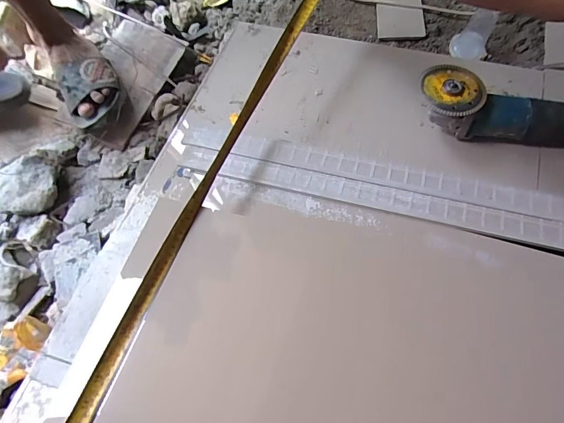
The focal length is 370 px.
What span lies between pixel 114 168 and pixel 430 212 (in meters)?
0.590

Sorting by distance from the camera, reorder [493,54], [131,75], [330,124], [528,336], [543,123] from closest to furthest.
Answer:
1. [528,336]
2. [543,123]
3. [330,124]
4. [493,54]
5. [131,75]

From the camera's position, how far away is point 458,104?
1.689 feet

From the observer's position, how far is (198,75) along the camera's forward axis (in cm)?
84.4

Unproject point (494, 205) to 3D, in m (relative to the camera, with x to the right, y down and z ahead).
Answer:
(0.288, -0.008, 0.482)

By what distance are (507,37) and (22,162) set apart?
93.3 centimetres

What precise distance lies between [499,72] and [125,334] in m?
0.709

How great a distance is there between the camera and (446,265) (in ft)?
1.599

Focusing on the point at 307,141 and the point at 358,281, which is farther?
the point at 307,141

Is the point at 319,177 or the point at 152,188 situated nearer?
the point at 319,177

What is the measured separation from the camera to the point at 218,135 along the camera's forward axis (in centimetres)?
59.5

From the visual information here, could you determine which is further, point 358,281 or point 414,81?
point 414,81

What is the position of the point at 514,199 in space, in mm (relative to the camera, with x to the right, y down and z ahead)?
(317, -16, 481)

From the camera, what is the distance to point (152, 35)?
846mm

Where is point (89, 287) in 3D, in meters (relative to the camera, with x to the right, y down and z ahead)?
(-0.229, 0.091, 0.472)

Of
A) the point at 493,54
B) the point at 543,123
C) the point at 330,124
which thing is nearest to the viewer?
the point at 543,123

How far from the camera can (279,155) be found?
0.559m

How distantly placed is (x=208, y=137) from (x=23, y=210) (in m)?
0.371

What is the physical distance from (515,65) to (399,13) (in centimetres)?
27.0

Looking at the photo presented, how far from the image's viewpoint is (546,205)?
47.1 cm

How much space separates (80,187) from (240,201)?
15.43 inches

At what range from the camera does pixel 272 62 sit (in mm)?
565

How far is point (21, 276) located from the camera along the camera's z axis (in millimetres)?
658
